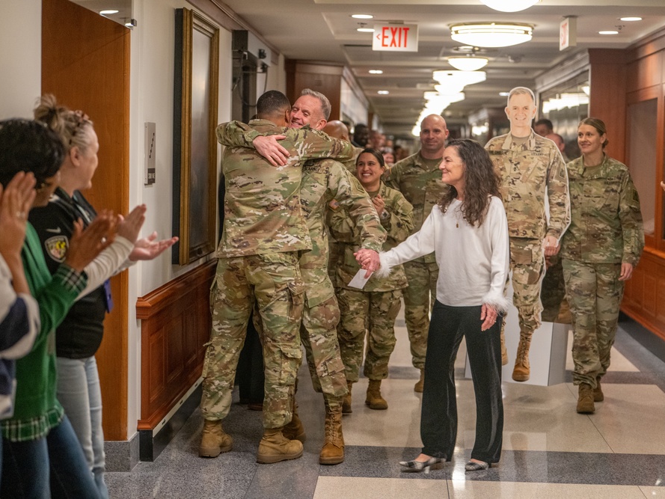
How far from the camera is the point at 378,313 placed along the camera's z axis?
5288 millimetres

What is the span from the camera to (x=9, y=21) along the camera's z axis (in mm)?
3193

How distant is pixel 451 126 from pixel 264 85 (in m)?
24.8

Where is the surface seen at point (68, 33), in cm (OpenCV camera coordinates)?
(-123, -101, 395)

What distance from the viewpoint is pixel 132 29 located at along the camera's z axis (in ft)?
13.0

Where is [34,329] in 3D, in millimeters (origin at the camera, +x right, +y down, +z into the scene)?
(-707, 190, 2014)

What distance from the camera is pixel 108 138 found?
3972 millimetres

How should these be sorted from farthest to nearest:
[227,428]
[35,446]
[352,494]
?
[227,428] > [352,494] > [35,446]

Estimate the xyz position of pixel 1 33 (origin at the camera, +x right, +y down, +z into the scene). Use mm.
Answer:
(-1213, -791, 3101)

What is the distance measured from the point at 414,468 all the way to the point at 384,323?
1226 millimetres

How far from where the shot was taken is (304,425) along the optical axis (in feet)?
16.6

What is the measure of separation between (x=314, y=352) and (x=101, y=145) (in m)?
1.49

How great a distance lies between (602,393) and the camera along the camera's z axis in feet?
18.9

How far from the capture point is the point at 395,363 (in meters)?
6.80

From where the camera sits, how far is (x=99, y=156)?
3.95 meters

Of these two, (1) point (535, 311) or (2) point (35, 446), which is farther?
(1) point (535, 311)

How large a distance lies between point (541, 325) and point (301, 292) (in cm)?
222

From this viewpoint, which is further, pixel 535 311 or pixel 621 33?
pixel 621 33

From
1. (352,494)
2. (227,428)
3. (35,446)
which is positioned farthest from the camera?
(227,428)

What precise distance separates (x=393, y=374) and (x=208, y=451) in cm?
228

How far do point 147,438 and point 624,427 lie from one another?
9.19ft

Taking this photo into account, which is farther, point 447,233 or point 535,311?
point 535,311

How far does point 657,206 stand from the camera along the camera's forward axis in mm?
7571
